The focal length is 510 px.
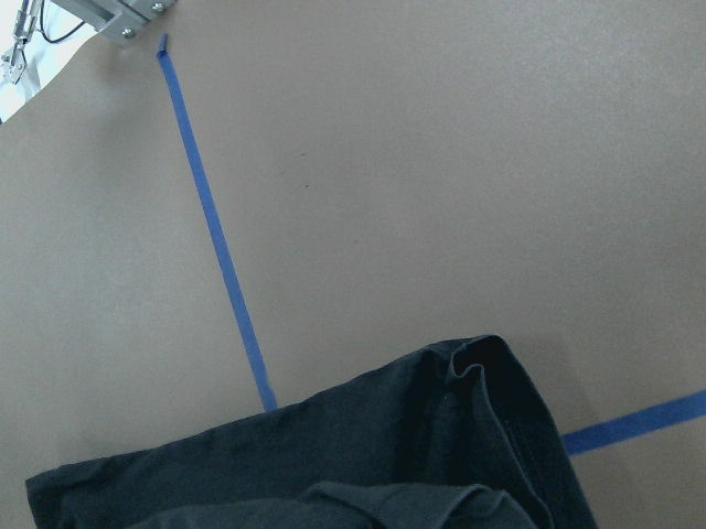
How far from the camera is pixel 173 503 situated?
12.53 inches

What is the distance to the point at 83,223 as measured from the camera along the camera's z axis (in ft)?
1.328

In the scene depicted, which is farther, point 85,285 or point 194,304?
point 85,285

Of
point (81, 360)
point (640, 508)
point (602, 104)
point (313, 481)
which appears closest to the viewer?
point (640, 508)

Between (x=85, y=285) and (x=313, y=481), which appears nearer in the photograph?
(x=313, y=481)

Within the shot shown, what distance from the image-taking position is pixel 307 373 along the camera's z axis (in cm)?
30.3

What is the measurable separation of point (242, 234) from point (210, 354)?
0.082 metres

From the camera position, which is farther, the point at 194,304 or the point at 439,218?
the point at 194,304

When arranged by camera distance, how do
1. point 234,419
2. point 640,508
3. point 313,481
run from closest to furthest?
point 640,508
point 313,481
point 234,419

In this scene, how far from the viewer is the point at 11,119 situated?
1.521ft

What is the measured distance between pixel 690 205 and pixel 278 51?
0.851 ft

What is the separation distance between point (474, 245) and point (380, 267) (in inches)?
2.16

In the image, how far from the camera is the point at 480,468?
9.39 inches

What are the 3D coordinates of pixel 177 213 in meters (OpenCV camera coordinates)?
(-0.126, -0.035, 0.364)

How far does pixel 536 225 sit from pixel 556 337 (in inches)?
2.23

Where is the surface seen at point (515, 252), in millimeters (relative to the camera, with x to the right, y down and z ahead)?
(82, -5, 260)

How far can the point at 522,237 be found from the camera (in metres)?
0.260

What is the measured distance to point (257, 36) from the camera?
0.352 meters

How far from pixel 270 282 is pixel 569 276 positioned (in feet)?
0.571

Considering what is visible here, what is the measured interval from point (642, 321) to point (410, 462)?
5.06 inches

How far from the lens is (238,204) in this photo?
34.1 centimetres

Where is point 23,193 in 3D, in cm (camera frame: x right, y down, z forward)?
(-28.8, -6.1, 44.3)

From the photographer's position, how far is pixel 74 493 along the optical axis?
344mm
